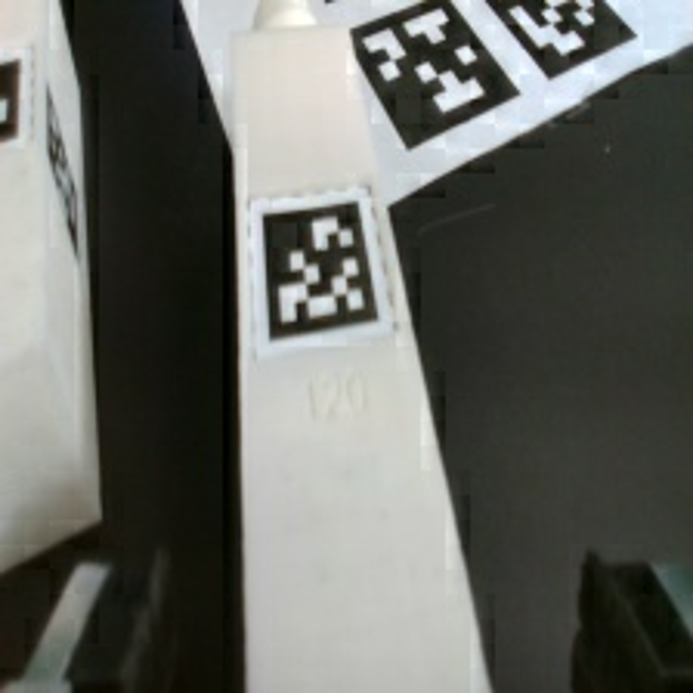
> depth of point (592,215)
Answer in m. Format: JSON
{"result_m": 0.146}
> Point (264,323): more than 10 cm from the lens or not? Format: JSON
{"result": false}
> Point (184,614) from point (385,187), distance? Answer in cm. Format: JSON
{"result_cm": 8.9}
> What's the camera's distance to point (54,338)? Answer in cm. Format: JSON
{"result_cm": 8.6}
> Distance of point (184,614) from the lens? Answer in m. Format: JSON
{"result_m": 0.095}
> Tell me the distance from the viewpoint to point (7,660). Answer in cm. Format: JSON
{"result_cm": 9.0}
